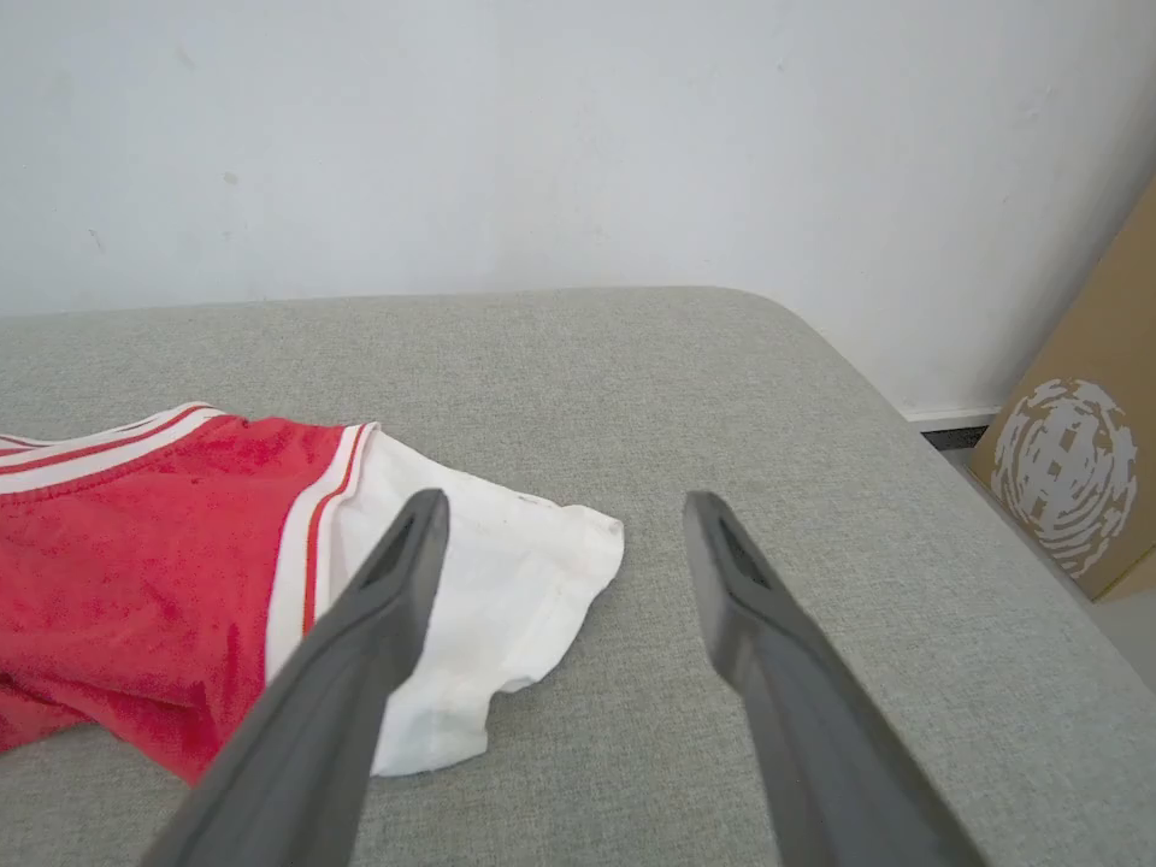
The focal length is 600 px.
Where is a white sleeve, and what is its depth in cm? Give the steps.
Position in the image: (531, 558)
Edge pixels: (387, 775), (495, 484)
Size in the image = √((495 − 387)² + (775 − 484)²) = 310 px
Actual size ≈ 11.4 cm
Depth = focal length × actual size ÷ size in the image = 600 × 11.4 ÷ 310 = 22.1 cm
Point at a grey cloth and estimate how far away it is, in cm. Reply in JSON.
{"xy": [612, 399], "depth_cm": 33.7}
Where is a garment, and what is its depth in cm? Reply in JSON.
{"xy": [66, 582], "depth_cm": 19.5}
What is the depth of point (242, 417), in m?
0.30
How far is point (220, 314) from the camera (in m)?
0.40
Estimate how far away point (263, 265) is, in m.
0.54
